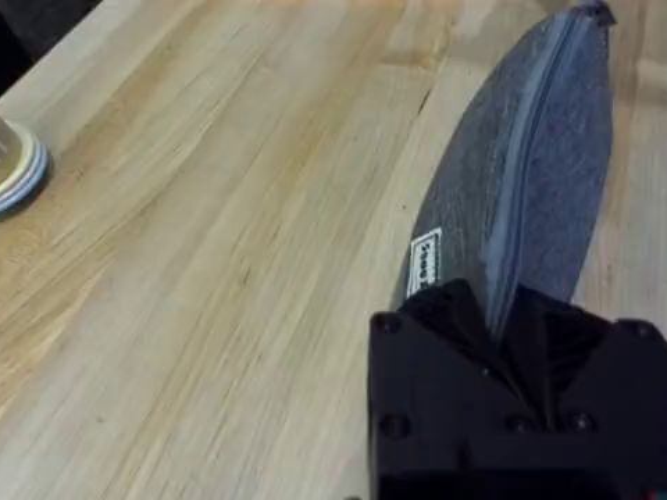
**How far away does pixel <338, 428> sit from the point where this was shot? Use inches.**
That's 9.4 inches.

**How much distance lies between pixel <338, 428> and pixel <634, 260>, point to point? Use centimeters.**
~18.2 centimeters

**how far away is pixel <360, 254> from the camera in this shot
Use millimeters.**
I'd estimate 291 millimeters.

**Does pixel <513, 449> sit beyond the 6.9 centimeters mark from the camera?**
Yes

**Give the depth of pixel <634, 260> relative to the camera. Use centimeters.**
It's 26.8 centimeters away.

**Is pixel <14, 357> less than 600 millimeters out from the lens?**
Yes

